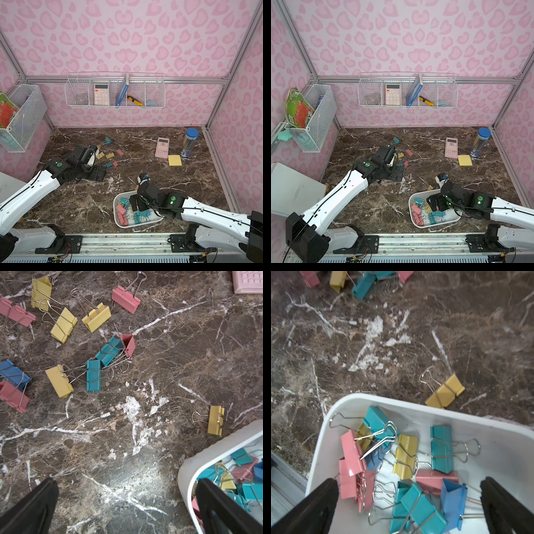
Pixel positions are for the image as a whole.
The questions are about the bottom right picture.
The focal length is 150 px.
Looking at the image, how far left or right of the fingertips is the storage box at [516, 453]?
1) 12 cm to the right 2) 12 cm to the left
1) 12 cm to the right
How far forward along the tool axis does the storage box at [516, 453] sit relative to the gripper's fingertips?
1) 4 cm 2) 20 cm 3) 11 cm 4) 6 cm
4) 6 cm
